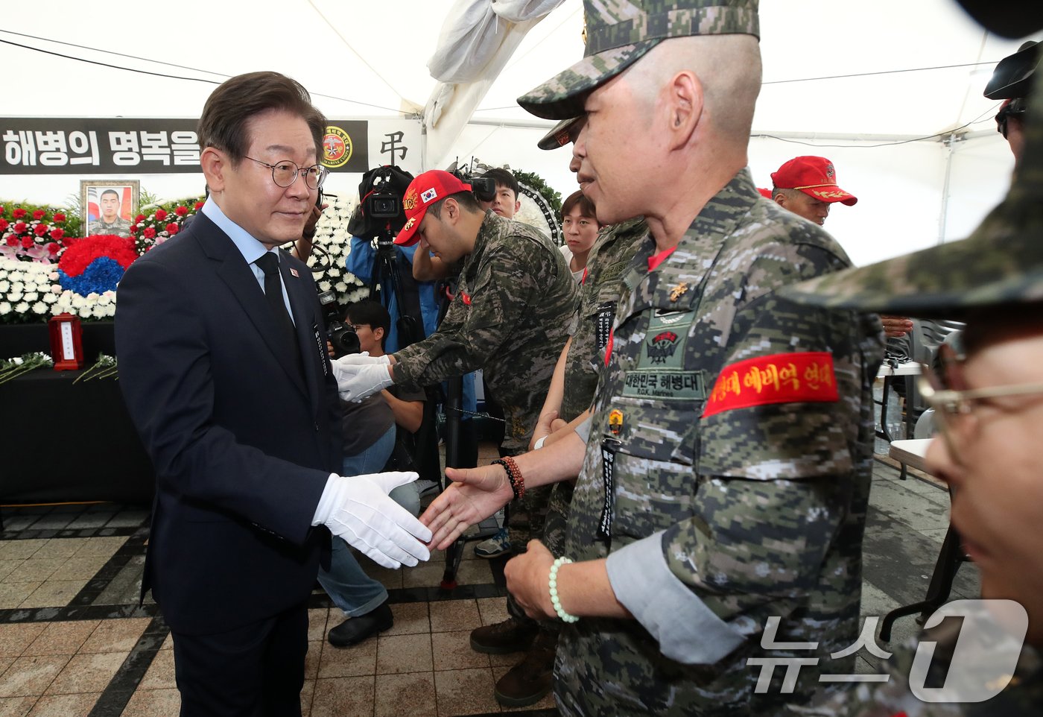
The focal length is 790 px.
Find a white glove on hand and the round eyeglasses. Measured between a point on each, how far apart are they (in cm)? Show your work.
White glove on hand: at (373, 518), depth ≈ 119.1 cm
Round eyeglasses: at (291, 172), depth ≈ 126.6 cm
Gap in the image plane ≈ 55.5 cm
Depth gap = 126.6 − 119.1 = 7.5 cm
Distance = √(gap in the image plane² + depth gap²) = √(55.5² + 7.5²) = 56.0 cm
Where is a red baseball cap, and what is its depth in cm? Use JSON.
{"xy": [813, 179], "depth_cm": 219.3}
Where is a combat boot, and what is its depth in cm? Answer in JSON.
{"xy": [530, 674], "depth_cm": 174.0}
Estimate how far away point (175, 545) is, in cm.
120.1
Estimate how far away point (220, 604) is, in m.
1.201
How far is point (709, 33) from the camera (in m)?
0.892
